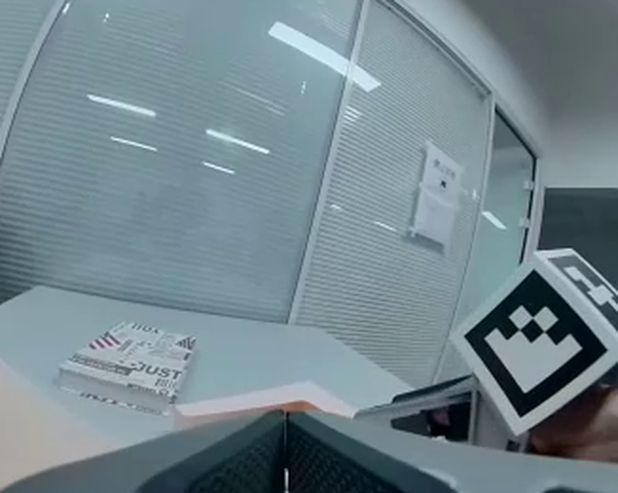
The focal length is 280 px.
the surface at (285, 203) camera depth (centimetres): 103
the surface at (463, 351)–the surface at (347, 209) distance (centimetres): 106
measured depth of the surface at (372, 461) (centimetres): 7
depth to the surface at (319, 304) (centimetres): 114
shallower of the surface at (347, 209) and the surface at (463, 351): surface at (463, 351)
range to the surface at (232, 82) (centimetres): 91
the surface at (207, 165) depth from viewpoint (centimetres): 89
